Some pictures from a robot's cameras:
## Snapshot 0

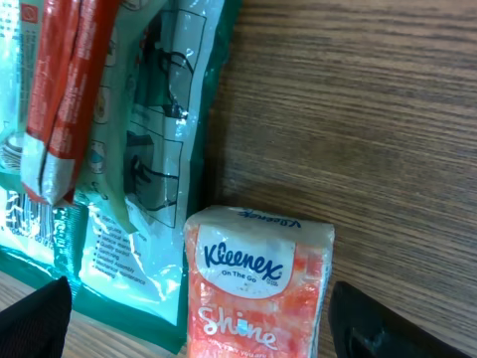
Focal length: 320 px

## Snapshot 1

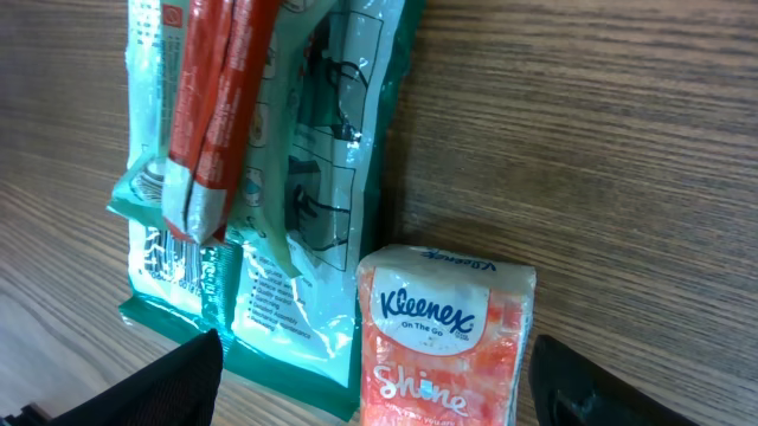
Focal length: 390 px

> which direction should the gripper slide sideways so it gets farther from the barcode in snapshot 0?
right
